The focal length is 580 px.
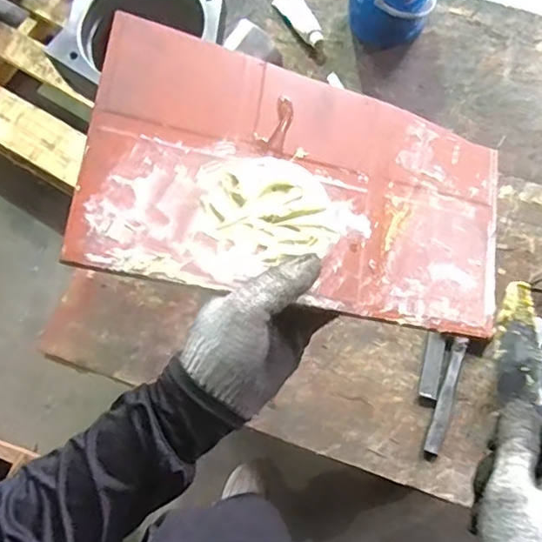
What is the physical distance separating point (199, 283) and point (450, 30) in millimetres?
985

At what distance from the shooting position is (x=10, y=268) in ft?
5.41

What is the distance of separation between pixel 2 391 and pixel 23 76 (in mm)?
919

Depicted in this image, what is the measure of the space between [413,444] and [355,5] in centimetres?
82.6

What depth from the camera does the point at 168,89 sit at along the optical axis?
1.334 feet

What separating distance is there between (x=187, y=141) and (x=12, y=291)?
1.40 meters

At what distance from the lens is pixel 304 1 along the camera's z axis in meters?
1.21

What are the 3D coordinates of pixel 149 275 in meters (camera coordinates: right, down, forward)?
(-0.076, 0.004, 0.376)

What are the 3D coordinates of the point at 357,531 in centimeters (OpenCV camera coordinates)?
(20.0, 59.7, 126.8)

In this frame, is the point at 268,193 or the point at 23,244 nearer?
the point at 268,193

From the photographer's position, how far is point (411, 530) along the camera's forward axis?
1390 mm

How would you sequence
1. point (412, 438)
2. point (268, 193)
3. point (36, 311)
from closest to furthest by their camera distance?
point (268, 193) < point (412, 438) < point (36, 311)

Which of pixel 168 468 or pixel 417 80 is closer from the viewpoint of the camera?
pixel 168 468

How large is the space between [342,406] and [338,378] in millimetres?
47

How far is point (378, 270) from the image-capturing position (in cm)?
40.8

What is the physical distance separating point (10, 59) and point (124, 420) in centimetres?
166.8

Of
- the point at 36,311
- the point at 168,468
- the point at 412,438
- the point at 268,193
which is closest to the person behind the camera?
the point at 168,468

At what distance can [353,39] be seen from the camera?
117.4cm

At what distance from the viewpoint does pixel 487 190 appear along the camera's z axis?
44.7cm

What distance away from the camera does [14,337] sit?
159.7cm

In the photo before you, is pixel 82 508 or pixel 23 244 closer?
pixel 82 508

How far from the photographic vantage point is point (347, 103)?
0.44m

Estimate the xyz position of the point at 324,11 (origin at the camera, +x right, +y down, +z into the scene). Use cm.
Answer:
(10.9, -51.0, 119.8)
